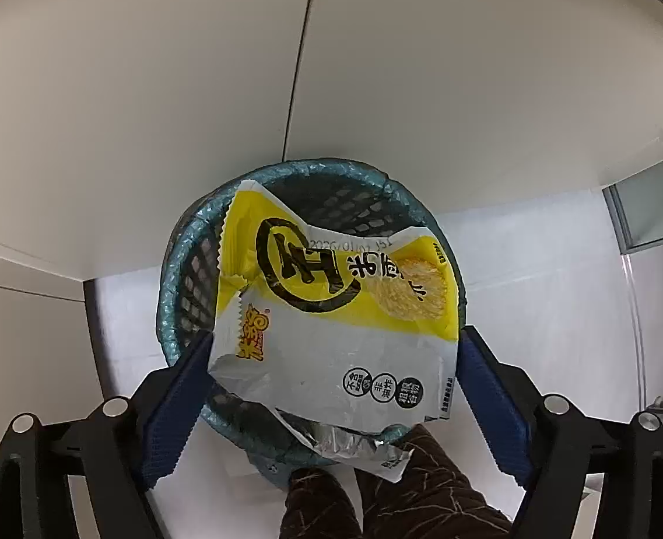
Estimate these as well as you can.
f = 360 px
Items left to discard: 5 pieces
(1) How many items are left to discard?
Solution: There are 5 pieces left to discard.
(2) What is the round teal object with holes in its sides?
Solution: It is a mesh waste basket.
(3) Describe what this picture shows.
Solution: A gripper holds an empty yellow and white snack package above a teal mesh basket on a light floor, with a person's patterned brown trouser legs visible below.
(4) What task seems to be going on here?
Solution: Throwing away trash
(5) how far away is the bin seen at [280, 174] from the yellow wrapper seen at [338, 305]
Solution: 221 millimetres
